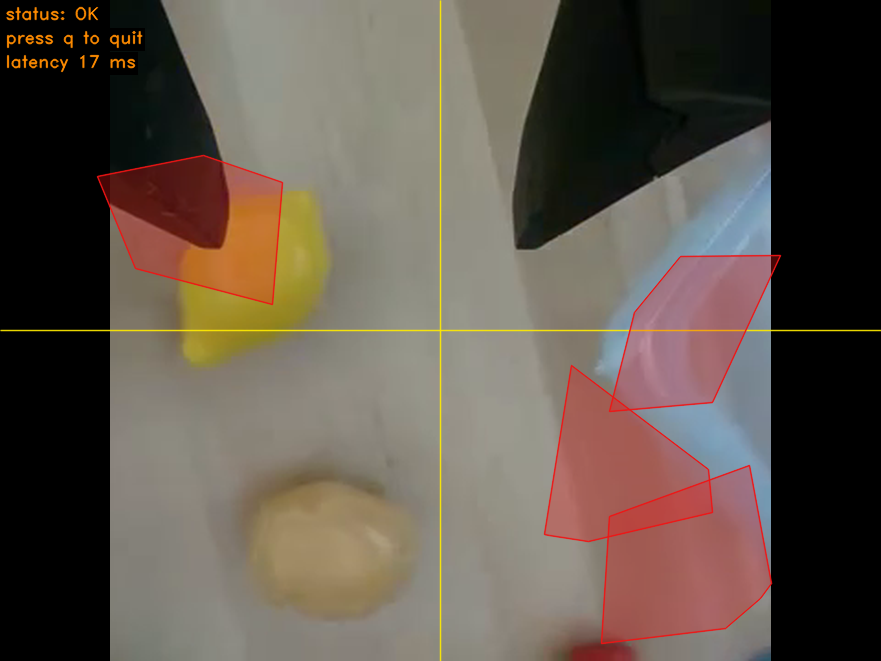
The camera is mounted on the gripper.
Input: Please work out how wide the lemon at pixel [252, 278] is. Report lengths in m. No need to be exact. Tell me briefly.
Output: 0.04 m
